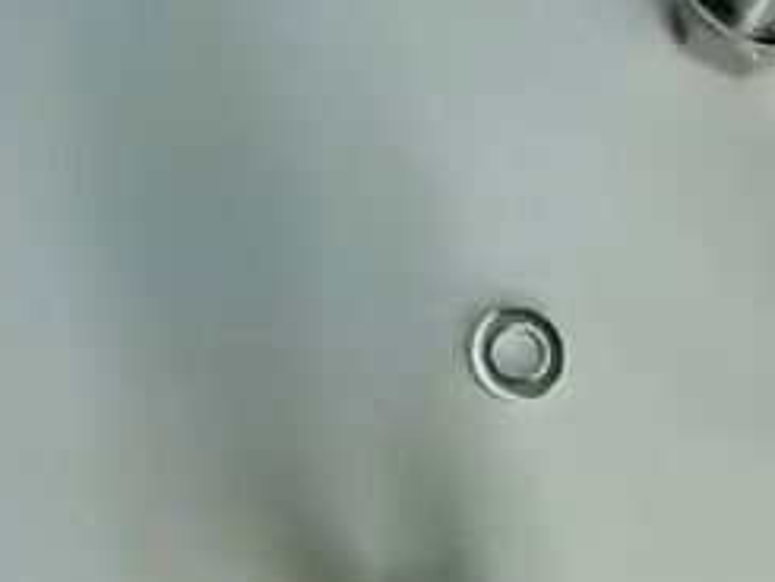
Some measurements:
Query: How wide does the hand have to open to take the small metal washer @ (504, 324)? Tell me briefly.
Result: Approximately 0.8 inches.
